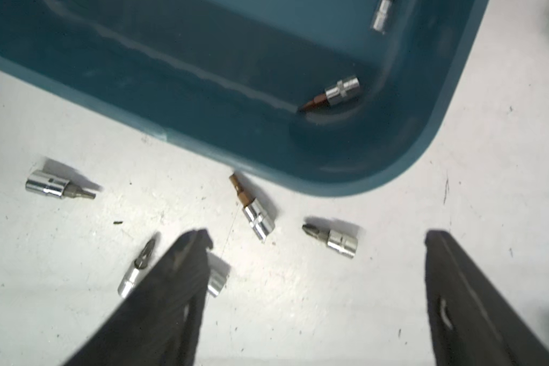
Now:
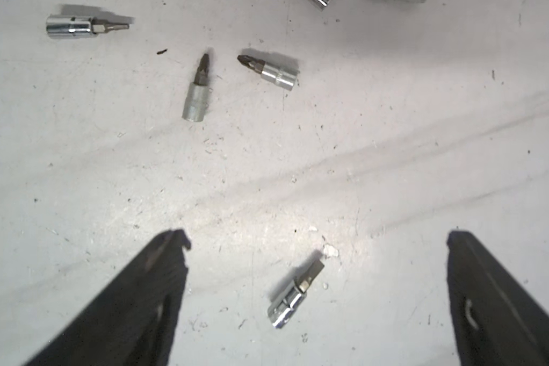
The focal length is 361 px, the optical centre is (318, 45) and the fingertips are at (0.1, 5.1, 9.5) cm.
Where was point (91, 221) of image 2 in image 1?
[22, 342]
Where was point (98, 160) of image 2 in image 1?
[42, 294]
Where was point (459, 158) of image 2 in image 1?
out of view
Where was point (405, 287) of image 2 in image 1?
out of view
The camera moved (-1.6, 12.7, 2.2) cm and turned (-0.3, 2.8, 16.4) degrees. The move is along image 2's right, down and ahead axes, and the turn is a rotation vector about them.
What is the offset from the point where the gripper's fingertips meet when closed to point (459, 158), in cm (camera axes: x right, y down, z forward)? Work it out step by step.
Same point in image 1: out of view, so can't triangulate
Depth ≈ 20.2 cm
Right of the camera ≈ 7.9 cm
Down from the camera ≈ 5.9 cm
From the fingertips = (right, down, depth) − fingertips = (7.9, 5.9, 20.2) − (0.1, 5.1, 9.5) = (7.8, 0.8, 10.7) cm
Is that point where the fingertips would close? no
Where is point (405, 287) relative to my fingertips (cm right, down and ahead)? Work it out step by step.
Same point in image 1: out of view, so can't triangulate
Depth ≈ 20.2 cm
Right of the camera ≈ 4.9 cm
Down from the camera ≈ 12.6 cm
From the fingertips = (right, down, depth) − fingertips = (4.9, 12.6, 20.2) − (0.1, 5.1, 9.5) = (4.8, 7.5, 10.7) cm
Is that point where the fingertips would close? no
